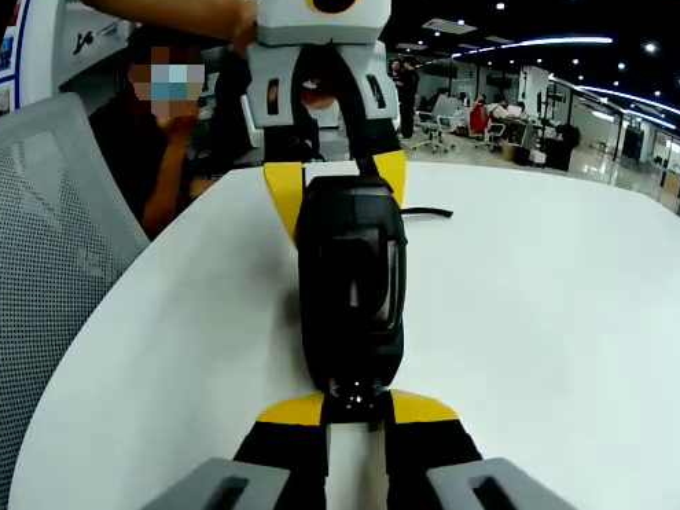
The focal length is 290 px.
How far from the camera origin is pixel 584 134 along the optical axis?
3.469 meters

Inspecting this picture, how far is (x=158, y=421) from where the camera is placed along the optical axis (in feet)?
0.352

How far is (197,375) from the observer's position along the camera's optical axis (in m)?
0.135

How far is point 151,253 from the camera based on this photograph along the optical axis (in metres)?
0.248

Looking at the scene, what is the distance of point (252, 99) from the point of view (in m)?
0.145

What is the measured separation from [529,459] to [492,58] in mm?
6243

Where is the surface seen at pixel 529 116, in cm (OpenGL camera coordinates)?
(310.7, 233.5, -367.6)

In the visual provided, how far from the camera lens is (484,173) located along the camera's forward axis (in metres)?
0.459

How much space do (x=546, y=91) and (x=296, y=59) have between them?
5.903m

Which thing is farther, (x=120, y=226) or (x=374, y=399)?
(x=120, y=226)

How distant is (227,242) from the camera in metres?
0.262

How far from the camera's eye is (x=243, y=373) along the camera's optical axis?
5.48 inches

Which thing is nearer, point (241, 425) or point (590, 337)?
point (241, 425)

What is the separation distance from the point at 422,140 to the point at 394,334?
4.381 meters

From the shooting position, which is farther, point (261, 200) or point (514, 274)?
point (261, 200)

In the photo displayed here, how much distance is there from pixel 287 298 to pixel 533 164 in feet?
14.810

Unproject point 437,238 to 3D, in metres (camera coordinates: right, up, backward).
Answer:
(0.090, 0.015, -0.258)

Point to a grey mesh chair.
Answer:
(11, 315)
